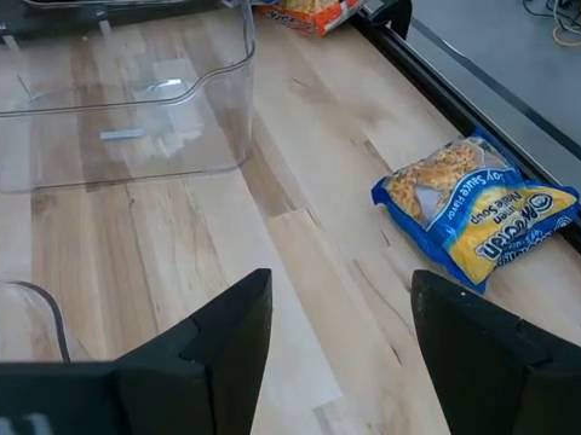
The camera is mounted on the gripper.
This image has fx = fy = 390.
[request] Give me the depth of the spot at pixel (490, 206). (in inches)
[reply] About 11.9 inches.
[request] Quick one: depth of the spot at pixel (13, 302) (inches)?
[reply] Looks like 7.3 inches.
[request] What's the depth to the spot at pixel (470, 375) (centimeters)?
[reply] Somewhere near 7.3 centimeters.
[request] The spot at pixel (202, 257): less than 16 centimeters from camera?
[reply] No.
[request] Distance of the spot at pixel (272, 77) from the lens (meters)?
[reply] Somewhere near 0.479 meters.
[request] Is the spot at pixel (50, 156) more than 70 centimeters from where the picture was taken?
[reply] No.
